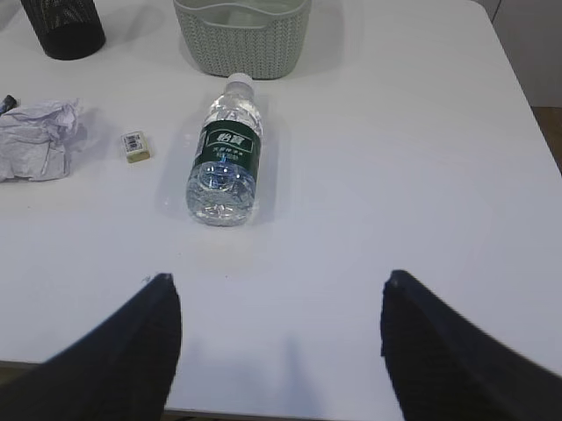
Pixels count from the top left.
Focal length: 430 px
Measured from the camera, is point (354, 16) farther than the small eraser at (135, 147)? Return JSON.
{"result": true}
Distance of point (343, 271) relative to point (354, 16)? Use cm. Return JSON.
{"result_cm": 41.3}
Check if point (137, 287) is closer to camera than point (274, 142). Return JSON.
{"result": true}
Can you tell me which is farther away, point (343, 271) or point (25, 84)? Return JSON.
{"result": "point (25, 84)"}
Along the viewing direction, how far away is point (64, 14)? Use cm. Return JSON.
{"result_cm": 51.6}
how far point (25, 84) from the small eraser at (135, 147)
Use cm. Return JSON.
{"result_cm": 20.0}
